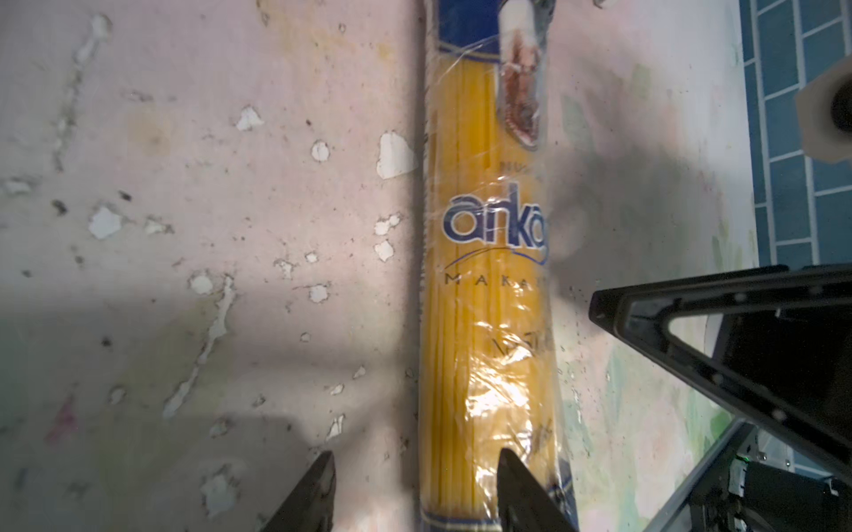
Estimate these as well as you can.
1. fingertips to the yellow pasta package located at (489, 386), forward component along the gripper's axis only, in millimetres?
15 millimetres
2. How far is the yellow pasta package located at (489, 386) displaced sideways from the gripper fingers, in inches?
1.0 inches to the right
